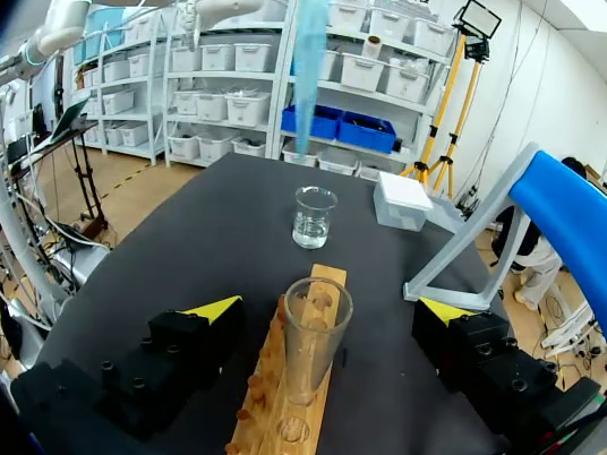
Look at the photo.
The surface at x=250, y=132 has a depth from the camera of 211cm.
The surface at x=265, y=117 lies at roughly 177cm from the camera.
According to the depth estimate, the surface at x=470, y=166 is 195cm from the camera.
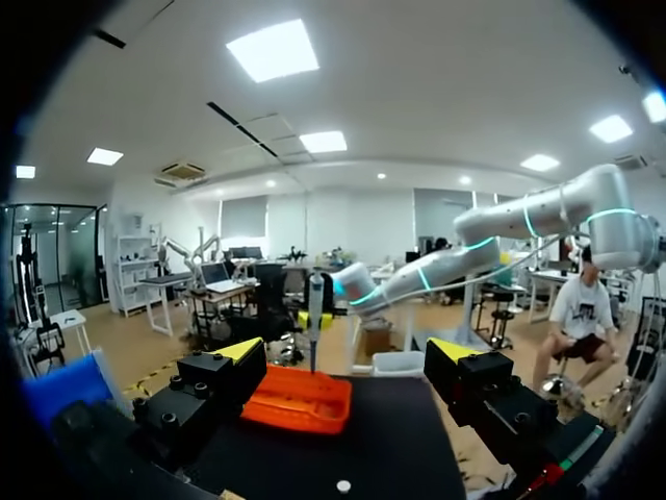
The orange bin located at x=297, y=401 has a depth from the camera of 49cm.
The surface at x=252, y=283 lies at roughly 223cm from the camera.
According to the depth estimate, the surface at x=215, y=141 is 232cm from the camera.
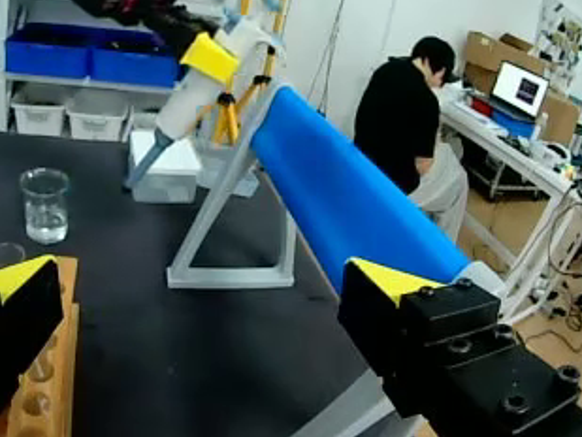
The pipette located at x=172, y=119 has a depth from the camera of 31cm.
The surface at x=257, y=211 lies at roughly 66cm from the camera.
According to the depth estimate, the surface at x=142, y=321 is 42cm from the camera.
